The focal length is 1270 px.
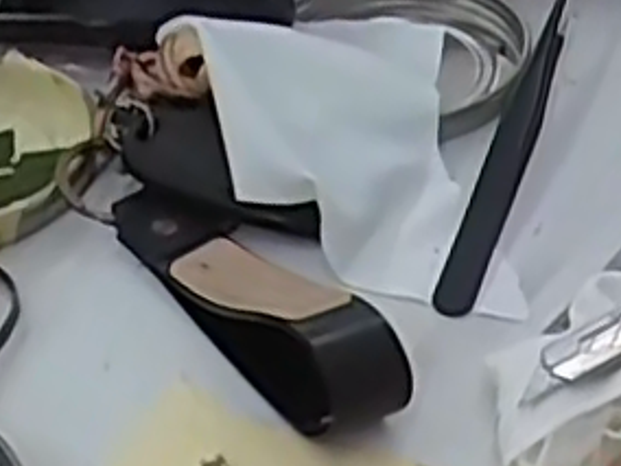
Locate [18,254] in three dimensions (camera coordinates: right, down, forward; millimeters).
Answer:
(-76, 6, 331)

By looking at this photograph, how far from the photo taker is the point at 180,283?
309mm

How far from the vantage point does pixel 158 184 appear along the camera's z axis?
326 millimetres

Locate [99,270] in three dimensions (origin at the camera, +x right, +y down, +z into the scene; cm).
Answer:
(-5.3, 0.9, 32.3)

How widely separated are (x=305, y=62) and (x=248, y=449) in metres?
0.12

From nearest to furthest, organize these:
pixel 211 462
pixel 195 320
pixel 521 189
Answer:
pixel 211 462 < pixel 195 320 < pixel 521 189

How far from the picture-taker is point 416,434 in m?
0.27

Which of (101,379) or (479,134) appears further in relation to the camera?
(479,134)

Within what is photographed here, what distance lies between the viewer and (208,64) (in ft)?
1.11

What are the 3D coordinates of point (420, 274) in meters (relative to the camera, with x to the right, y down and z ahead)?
(0.027, 0.010, 0.312)

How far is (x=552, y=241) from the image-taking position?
1.054 feet

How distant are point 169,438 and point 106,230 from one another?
2.85 inches

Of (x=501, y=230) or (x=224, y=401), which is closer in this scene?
(x=224, y=401)

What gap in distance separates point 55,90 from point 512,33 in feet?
0.45

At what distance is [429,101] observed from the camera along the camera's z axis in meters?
0.35

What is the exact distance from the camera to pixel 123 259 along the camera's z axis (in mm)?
324

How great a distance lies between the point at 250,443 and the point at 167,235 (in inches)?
2.75

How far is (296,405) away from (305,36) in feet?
0.41

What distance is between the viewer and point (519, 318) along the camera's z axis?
300 mm

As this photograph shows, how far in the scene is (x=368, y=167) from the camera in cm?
32.9

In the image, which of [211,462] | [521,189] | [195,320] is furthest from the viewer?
[521,189]

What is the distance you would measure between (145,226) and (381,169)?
0.206 feet

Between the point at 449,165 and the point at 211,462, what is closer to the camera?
the point at 211,462
